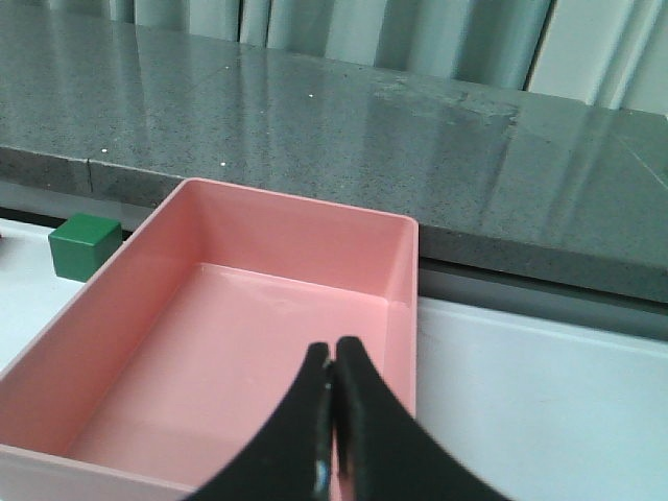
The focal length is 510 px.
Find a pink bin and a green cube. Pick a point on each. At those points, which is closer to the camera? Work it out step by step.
Pink bin: at (161, 370), depth: about 43.3 cm
Green cube: at (87, 239), depth: about 50.4 cm
Comparison: 43.3 < 50.4
Closer to the camera: pink bin
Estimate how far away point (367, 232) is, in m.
0.518
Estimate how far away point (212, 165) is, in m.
0.571
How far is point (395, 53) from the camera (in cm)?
107.6
